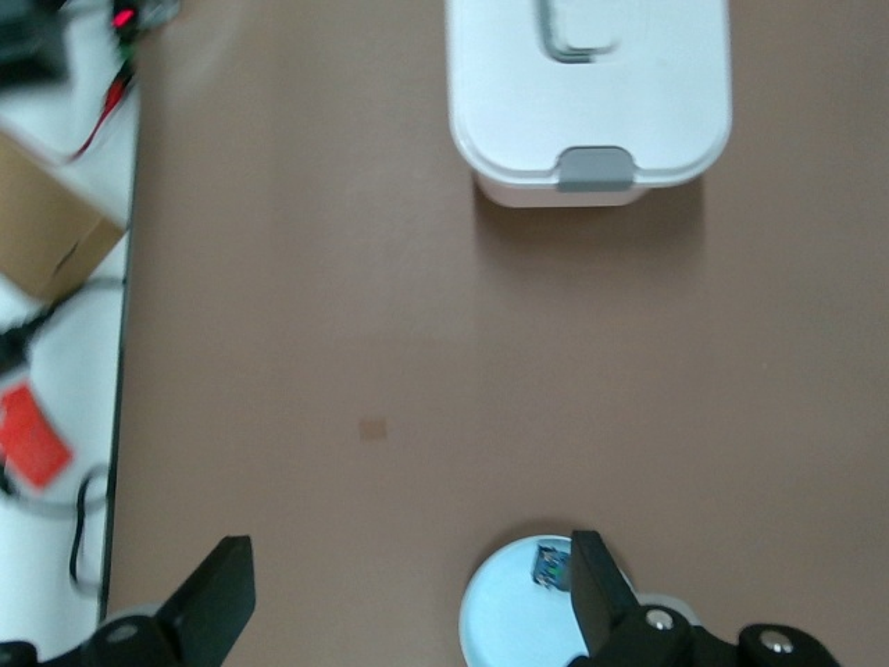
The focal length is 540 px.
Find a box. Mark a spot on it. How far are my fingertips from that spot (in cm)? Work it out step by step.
Where the fingertips would meet: at (415, 543), depth ≈ 16.4 cm
Box: at (591, 103), depth ≈ 45.8 cm
Ahead = object depth - fingertip depth = 45.8 - 16.4 = 29.4 cm
Right of the fingertips ≈ 13.2 cm
Down from the fingertips ≈ -26.4 cm
Straight-line distance = √(ahead² + right² + down²) = √(29.4² + 13.2² + (-26.4)²) = 41.7 cm
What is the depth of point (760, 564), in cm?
56.0
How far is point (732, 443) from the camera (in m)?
0.573
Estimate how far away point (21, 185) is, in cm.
56.9
